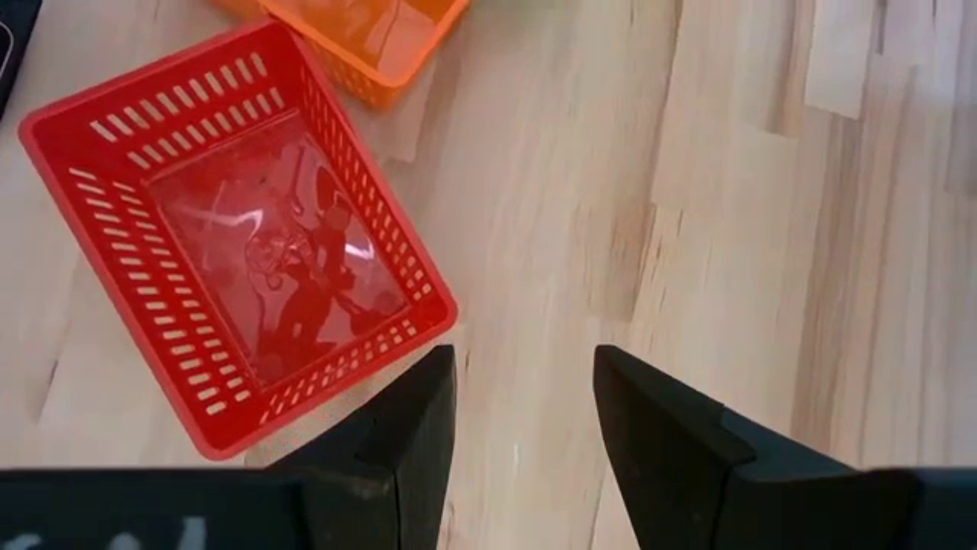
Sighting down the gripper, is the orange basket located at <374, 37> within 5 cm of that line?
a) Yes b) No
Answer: b
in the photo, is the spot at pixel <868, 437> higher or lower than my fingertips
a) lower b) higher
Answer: a
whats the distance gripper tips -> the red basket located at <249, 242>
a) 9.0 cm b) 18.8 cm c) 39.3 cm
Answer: b
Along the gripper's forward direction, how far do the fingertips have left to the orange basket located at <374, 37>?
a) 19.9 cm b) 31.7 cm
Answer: a
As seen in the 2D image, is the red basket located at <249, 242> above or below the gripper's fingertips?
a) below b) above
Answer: b
